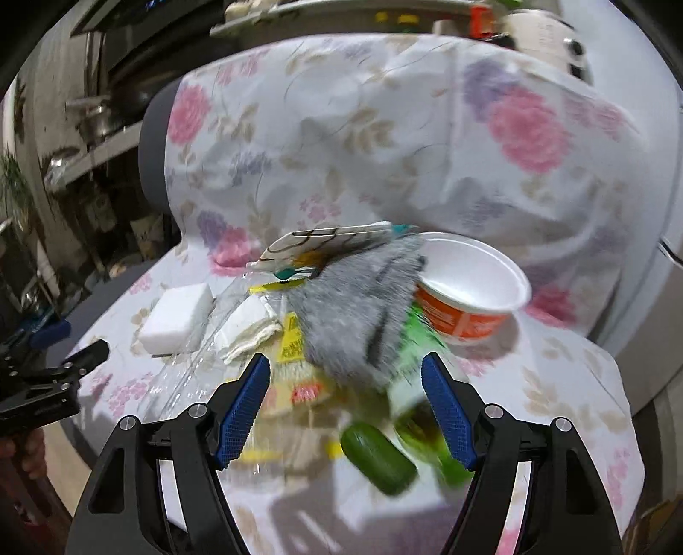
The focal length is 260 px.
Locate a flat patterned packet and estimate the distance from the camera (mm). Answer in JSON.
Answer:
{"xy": [329, 239], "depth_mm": 235}

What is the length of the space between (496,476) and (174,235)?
57.5 cm

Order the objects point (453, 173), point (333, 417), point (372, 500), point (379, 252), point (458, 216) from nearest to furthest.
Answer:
point (372, 500)
point (333, 417)
point (379, 252)
point (453, 173)
point (458, 216)

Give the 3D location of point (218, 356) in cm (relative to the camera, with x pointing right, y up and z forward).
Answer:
(-12.8, -6.6, 24.2)

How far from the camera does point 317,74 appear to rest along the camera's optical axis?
23.8 cm

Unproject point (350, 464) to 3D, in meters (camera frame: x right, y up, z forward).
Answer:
(0.005, -0.129, 0.165)

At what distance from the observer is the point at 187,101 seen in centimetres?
29.8

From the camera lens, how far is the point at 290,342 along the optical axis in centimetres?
22.4

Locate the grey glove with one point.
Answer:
(359, 316)

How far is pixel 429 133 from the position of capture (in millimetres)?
248

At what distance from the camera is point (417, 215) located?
0.999 ft

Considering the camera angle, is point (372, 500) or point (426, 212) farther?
point (426, 212)

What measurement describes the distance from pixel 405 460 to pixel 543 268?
11.81 inches

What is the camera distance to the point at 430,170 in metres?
0.267

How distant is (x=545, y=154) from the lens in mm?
213

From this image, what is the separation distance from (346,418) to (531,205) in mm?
308

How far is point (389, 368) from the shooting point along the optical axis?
0.175 metres

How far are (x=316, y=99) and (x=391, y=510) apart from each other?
0.403 m

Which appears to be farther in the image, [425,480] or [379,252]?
[379,252]

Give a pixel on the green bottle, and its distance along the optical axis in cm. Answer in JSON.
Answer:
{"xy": [380, 459], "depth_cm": 14.7}
